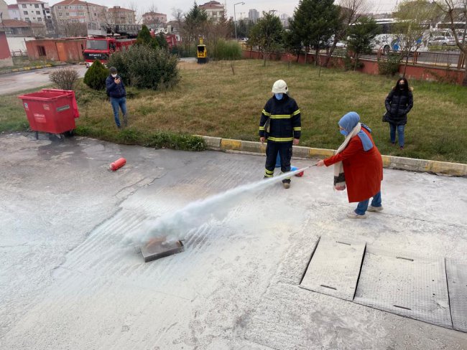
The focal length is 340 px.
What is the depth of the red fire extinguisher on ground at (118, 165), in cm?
688.5
